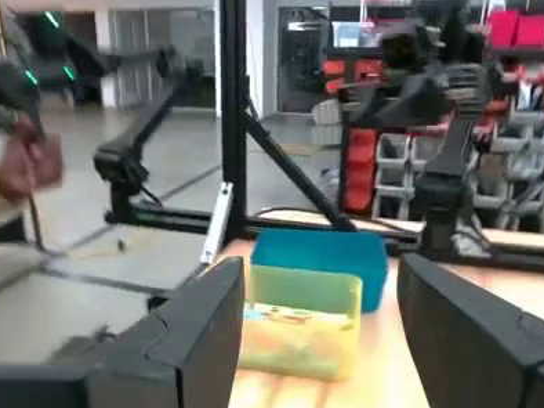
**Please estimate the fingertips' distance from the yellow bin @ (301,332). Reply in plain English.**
36.6 centimetres from the fingertips.

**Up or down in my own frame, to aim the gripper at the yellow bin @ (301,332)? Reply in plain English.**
Move down.

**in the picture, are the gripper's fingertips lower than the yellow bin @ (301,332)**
No.

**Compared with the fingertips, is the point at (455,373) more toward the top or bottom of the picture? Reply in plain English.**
The point at (455,373) is nearer the bottom of the picture than the fingertips.

